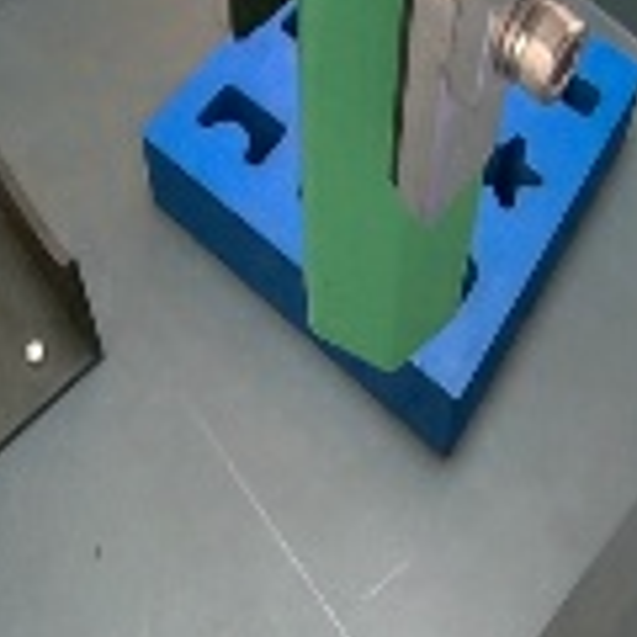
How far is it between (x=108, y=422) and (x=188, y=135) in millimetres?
136

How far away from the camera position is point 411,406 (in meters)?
0.456

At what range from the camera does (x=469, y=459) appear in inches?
18.30

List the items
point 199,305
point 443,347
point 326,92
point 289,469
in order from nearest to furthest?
point 326,92
point 443,347
point 289,469
point 199,305

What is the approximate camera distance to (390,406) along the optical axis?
473mm

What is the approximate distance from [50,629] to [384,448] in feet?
0.620

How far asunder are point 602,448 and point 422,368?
4.58 inches

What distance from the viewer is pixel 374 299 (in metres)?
0.176

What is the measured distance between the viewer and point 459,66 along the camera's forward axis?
0.357ft

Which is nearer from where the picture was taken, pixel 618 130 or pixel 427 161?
pixel 427 161

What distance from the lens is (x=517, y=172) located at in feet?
1.687

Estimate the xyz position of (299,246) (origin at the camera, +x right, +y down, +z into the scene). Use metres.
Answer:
(-0.010, -0.031, 0.462)

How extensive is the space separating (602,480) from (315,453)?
0.515ft

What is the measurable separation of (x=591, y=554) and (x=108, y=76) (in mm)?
399

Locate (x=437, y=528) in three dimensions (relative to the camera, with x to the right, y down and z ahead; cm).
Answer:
(6.4, 8.3, 44.9)

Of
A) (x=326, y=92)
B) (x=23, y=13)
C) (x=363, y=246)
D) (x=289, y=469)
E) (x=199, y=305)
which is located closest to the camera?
(x=326, y=92)

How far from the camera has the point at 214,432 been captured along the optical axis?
473mm

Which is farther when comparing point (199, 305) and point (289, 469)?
point (199, 305)

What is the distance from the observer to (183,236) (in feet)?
1.742

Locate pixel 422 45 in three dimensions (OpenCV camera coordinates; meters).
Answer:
(0.014, -0.028, 0.111)

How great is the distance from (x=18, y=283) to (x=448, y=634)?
29.4 cm

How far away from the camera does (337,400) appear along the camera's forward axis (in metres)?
0.481

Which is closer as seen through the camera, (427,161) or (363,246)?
(427,161)
